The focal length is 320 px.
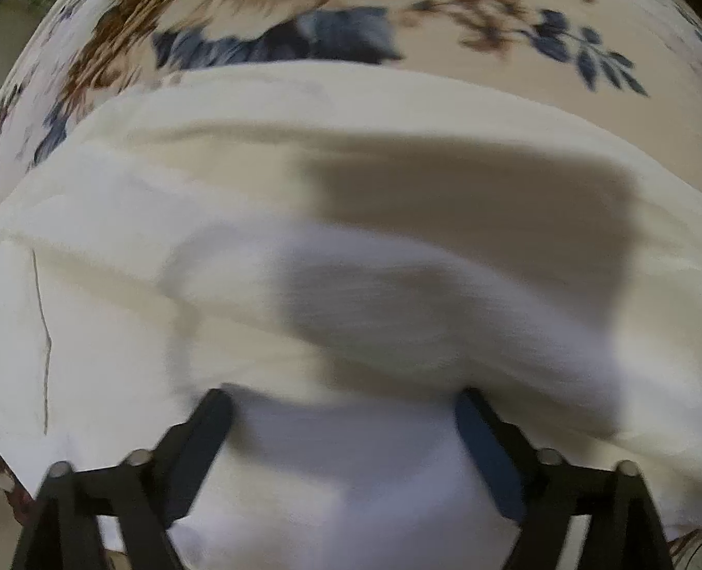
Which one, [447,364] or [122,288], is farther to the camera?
[122,288]

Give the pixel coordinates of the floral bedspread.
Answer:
[349, 10]

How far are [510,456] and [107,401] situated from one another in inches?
6.28

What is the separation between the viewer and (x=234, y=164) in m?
0.11

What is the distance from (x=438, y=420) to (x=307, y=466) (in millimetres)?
47

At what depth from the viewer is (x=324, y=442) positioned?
9.6 centimetres

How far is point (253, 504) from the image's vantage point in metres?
0.10

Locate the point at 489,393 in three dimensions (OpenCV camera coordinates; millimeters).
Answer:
(46, 35, 92)

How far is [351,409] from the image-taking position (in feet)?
0.31

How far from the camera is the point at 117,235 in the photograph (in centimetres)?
11.0

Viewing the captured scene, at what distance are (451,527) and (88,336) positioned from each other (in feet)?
0.59

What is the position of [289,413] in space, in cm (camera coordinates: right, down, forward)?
(-2.1, 4.3, 9.8)

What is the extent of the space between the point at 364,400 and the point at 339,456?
0.072 feet

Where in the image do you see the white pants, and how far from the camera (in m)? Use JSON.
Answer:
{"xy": [143, 284], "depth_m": 0.109}

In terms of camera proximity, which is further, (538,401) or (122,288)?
(122,288)

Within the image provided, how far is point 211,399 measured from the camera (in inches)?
3.63

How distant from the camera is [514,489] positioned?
6.0 cm

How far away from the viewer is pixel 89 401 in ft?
0.35
